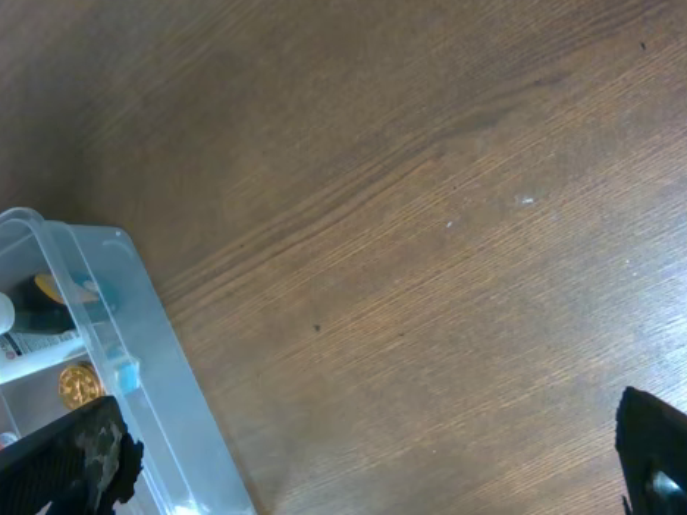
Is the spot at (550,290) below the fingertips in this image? No.
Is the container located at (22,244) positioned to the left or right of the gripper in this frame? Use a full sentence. In the photo, the container located at (22,244) is found to the left of the gripper.
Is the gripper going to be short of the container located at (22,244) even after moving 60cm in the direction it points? No.
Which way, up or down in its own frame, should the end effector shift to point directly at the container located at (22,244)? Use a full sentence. In the gripper frame, the vertical direction toward the container located at (22,244) is down.
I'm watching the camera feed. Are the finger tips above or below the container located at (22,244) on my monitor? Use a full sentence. The finger tips appear below the container located at (22,244) in the photo.
